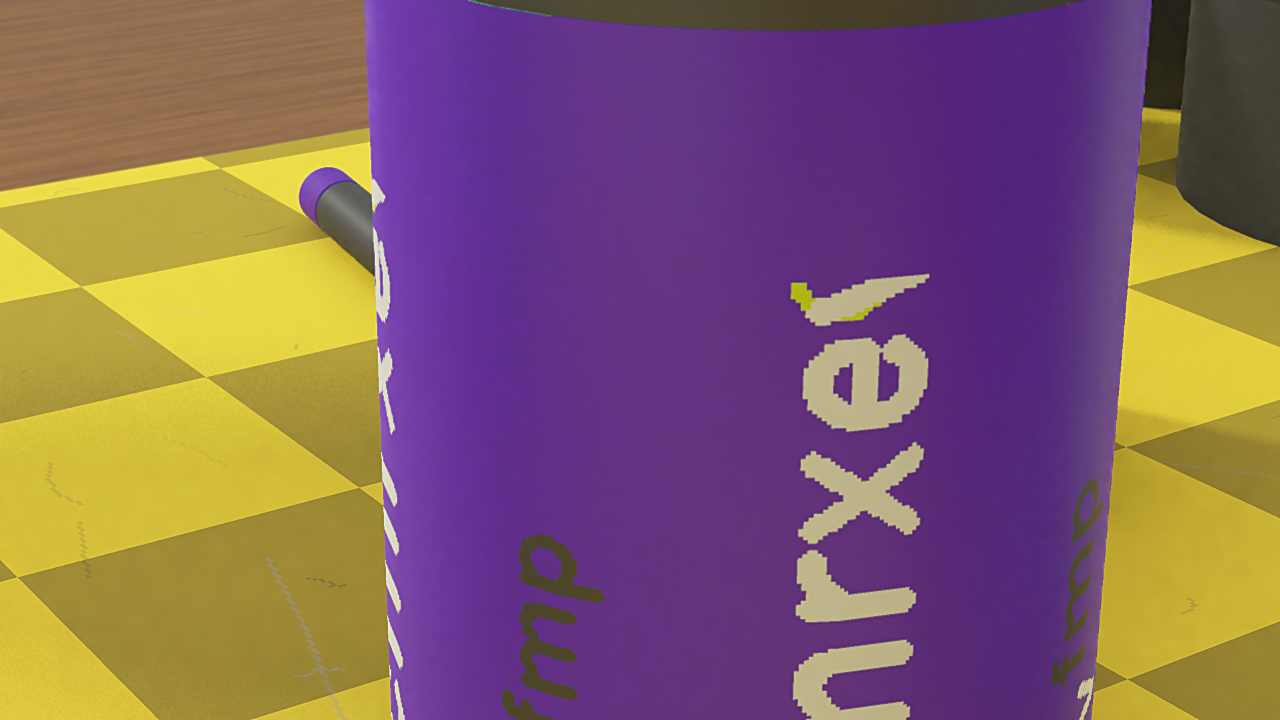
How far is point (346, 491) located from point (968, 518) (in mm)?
132

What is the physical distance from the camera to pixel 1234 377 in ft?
1.140

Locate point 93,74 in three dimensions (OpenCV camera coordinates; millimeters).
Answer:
(-709, -371, 3144)

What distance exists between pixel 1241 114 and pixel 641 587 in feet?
0.785

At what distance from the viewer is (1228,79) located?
0.405 metres

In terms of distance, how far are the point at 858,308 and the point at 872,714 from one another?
36mm

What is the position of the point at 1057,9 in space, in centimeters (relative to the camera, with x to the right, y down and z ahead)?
(3.1, -2.6, 18.3)

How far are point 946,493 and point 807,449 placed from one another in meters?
0.013

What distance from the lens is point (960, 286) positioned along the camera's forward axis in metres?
0.186

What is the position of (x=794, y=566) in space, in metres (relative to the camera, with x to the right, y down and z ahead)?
(0.012, 0.016, 0.191)

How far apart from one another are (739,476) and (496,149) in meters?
0.031

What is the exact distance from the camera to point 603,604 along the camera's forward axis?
195mm

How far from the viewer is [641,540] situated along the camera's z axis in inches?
7.55

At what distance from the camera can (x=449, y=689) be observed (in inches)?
8.24

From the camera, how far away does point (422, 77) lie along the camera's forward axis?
0.191 metres

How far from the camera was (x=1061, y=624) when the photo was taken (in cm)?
20.8

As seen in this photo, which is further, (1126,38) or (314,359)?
(314,359)

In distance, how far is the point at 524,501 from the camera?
196 millimetres

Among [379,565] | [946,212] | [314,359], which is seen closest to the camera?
[946,212]

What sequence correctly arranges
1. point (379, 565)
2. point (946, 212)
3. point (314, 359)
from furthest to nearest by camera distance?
point (314, 359) → point (379, 565) → point (946, 212)

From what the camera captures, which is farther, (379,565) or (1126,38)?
(379,565)

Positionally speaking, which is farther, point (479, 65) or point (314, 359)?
point (314, 359)
